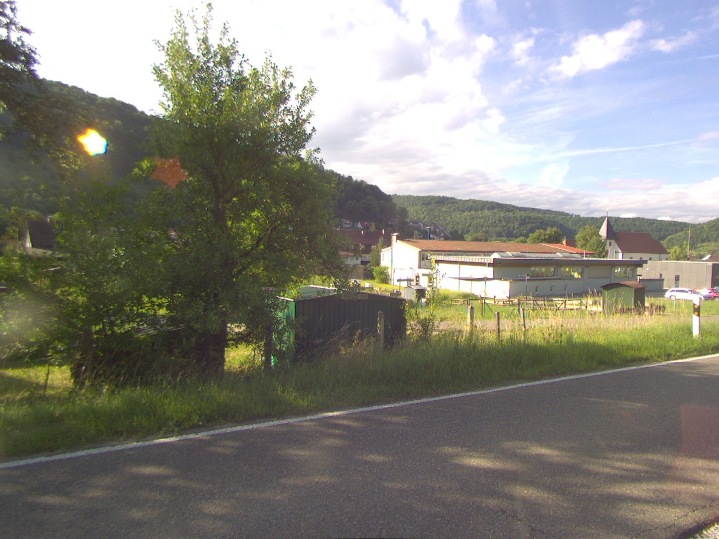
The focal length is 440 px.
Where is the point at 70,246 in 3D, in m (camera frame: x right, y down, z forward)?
(-3.77, -0.29, 5.91)

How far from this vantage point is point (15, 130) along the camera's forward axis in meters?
7.06

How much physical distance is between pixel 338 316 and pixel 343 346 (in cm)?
102

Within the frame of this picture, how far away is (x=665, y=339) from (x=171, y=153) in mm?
9565

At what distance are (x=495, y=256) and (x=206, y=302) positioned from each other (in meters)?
54.5

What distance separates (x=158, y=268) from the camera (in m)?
5.95

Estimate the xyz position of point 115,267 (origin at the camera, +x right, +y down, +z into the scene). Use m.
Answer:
(-3.16, -0.03, 5.82)

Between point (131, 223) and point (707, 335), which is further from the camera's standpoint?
point (707, 335)

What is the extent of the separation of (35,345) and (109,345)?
889 mm

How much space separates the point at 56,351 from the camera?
636cm

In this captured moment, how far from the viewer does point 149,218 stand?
592 cm

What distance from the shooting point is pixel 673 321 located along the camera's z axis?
10652mm

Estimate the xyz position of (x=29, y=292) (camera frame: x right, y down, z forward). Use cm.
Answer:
(-428, 28, 587)

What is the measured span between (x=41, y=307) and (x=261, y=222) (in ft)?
11.2

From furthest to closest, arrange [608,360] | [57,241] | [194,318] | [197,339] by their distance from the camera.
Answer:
[608,360]
[197,339]
[57,241]
[194,318]

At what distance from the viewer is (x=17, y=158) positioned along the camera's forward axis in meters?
7.62

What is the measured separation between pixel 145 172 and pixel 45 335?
268 centimetres

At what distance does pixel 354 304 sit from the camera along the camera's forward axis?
9.00 m

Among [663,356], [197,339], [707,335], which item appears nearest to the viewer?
[197,339]

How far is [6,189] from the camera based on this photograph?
5.42m

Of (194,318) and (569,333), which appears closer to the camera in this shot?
(194,318)

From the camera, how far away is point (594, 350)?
7562 millimetres

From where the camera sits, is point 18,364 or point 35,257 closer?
point 35,257
